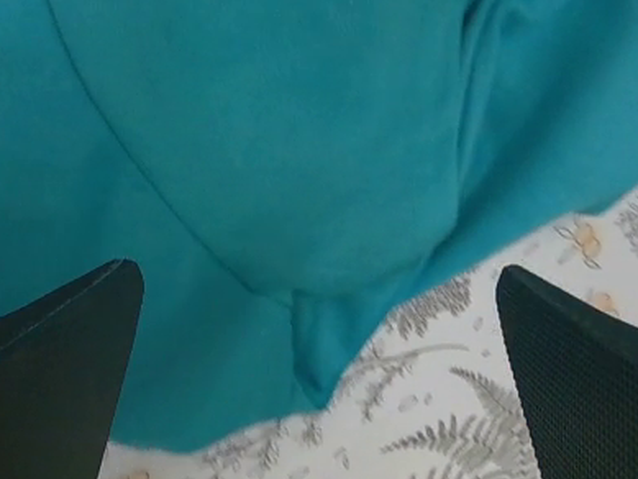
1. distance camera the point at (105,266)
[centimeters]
14.1 cm
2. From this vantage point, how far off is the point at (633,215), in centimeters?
28.3 cm
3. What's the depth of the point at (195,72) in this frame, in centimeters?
17.4 cm
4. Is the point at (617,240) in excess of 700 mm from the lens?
no
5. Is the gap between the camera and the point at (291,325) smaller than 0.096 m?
no
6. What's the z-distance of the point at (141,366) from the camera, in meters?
0.192 m
